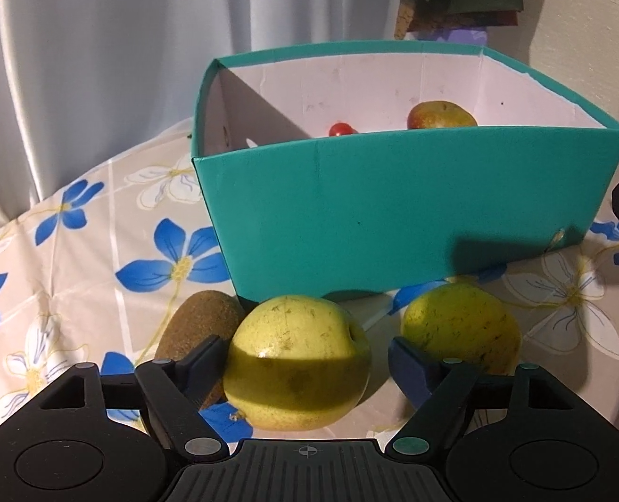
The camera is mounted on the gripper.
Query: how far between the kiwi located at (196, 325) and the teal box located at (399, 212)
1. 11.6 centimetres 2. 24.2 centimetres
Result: 1
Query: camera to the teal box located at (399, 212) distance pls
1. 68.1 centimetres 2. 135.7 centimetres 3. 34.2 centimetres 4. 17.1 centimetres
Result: 4
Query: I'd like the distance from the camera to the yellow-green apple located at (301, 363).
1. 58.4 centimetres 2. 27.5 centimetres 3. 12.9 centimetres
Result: 3
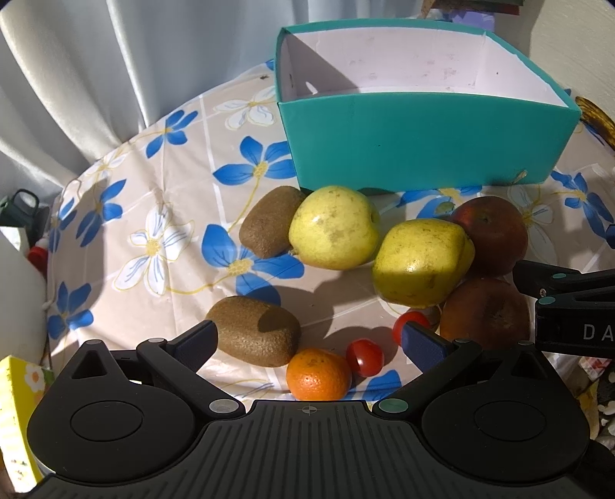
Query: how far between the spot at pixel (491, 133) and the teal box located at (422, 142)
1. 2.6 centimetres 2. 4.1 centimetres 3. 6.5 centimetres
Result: 3
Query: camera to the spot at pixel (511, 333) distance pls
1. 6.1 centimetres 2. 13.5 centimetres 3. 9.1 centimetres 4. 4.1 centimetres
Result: 2
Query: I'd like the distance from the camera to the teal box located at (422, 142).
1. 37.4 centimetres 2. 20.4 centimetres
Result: 2
